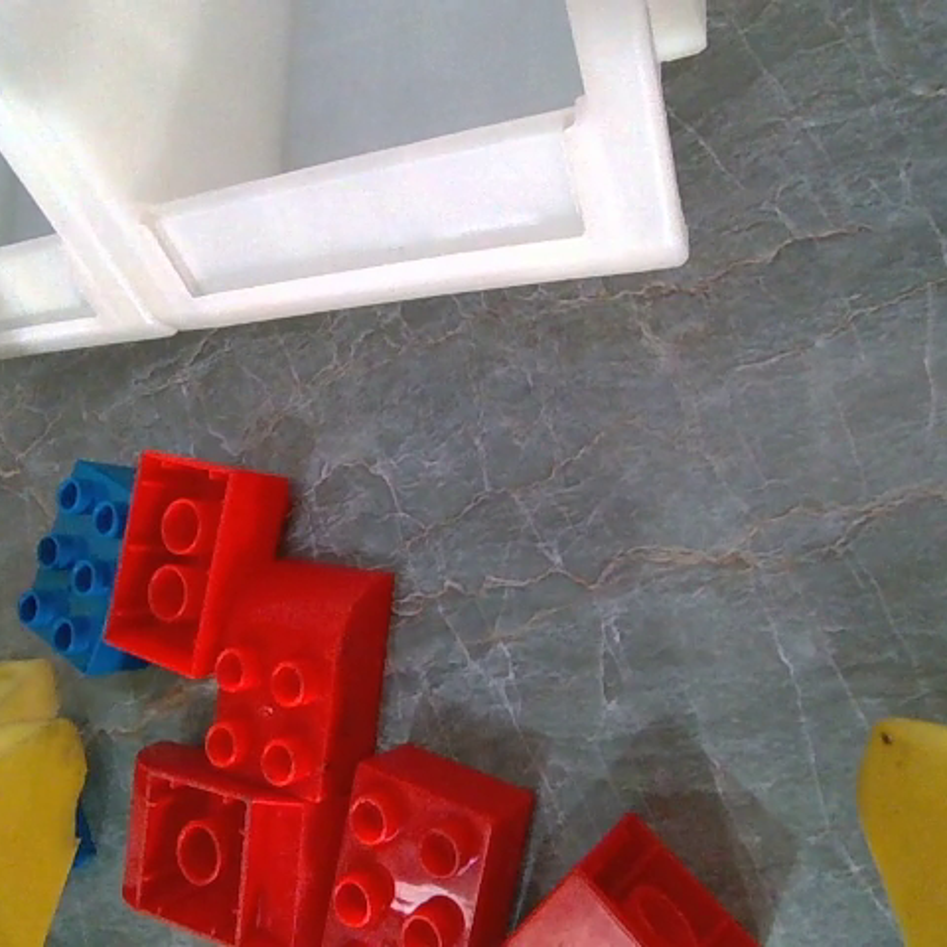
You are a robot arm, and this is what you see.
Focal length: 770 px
Swiping the blue lego at (64, 606) away from the gripper: right or left, from the camera's view?
Answer:
left
If the gripper sweeps from the far left of the camera view to the far right, does it pass the blue lego at (64, 606) after or before passing its current position?
Answer:
before
